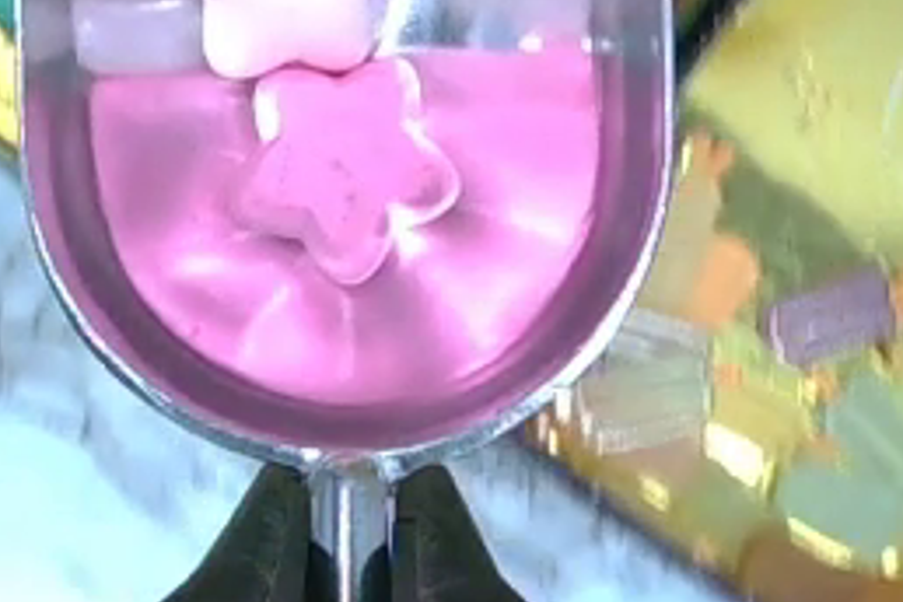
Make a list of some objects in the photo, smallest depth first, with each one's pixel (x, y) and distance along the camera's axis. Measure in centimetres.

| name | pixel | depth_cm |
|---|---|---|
| pink star candy | [344, 166] | 11.3 |
| purple gummy candy | [855, 313] | 27.9 |

